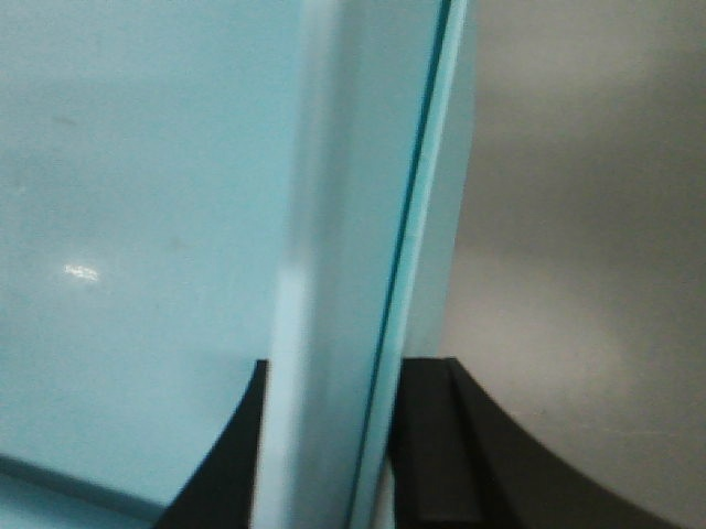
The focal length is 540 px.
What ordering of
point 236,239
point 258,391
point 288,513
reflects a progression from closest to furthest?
point 288,513
point 258,391
point 236,239

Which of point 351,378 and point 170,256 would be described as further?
point 170,256

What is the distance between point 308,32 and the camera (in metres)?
0.060

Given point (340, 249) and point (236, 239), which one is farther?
point (236, 239)

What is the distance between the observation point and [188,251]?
0.160 m

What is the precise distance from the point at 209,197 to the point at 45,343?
0.240 ft

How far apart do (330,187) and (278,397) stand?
28 millimetres

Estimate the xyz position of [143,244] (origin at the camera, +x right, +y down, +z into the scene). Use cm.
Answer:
(-6.2, -0.1, 16.3)

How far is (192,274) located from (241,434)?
0.081 metres

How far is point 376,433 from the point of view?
0.098m

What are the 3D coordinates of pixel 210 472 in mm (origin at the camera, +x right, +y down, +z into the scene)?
(-20, 32, 77)

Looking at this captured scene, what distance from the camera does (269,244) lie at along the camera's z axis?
0.157 meters

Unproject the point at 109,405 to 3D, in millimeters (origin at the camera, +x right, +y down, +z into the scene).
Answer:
(-73, 48, 167)

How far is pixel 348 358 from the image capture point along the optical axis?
8.3 centimetres

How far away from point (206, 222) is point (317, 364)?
99 millimetres

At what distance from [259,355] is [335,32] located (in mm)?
115

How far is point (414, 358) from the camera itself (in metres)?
0.109

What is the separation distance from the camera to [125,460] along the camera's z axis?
168 millimetres

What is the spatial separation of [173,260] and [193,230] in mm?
11

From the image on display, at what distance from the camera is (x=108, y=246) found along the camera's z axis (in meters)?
0.168

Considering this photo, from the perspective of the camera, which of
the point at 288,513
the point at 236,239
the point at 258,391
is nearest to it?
the point at 288,513

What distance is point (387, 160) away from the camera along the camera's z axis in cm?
9.0

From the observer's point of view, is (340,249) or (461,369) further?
(461,369)
